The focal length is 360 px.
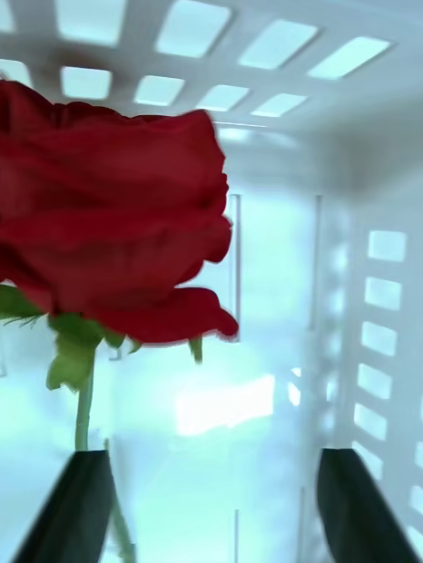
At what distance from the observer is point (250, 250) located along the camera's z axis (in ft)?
0.599

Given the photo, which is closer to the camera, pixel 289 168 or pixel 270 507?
pixel 289 168

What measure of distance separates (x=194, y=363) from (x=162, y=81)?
0.416 ft

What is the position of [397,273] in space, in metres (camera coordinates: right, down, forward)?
(0.094, -0.004, 0.181)

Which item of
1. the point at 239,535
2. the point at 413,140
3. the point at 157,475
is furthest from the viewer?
the point at 239,535

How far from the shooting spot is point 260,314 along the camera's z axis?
0.191 m

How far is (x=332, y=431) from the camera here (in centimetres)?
21.9

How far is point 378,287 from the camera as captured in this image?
19.0 centimetres

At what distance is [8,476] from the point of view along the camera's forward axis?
0.519 ft

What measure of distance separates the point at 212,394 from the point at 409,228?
0.130 meters

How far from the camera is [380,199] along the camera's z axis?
0.609 feet

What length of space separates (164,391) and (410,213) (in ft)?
0.490

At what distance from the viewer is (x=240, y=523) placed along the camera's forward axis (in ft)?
0.686

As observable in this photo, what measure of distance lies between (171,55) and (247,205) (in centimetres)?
8.3

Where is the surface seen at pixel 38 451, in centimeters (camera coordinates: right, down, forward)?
(-8.0, 7.9, 16.2)

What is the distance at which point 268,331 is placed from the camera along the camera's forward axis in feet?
0.637

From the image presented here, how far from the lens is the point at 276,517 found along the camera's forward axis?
21.7 cm

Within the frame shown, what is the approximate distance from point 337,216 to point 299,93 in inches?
2.97

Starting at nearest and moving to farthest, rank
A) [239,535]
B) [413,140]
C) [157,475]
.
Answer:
[413,140] < [157,475] < [239,535]

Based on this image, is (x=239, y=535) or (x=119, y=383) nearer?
(x=119, y=383)

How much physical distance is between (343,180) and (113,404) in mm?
164

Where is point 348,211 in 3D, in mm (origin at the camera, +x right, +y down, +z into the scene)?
(74, -38, 195)

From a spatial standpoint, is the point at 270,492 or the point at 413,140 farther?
the point at 270,492
